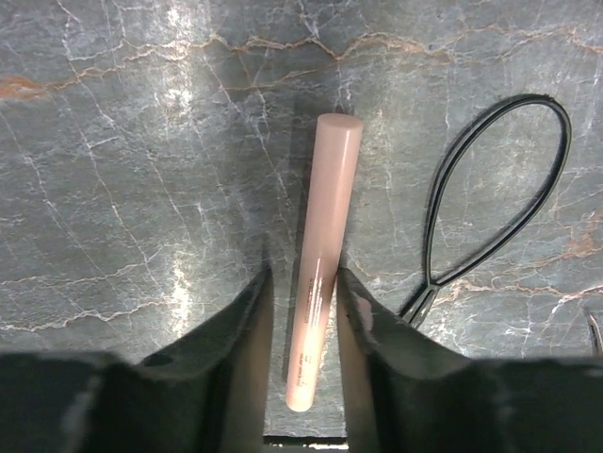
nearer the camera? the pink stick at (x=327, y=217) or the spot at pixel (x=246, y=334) the spot at pixel (x=246, y=334)
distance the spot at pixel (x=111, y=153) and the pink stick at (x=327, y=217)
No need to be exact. 67 millimetres
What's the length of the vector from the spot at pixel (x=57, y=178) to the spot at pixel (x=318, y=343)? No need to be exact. 105 millimetres
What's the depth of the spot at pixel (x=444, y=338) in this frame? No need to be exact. 175 millimetres
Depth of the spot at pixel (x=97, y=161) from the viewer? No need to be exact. 122 millimetres
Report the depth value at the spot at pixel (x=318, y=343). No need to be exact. 156 millimetres
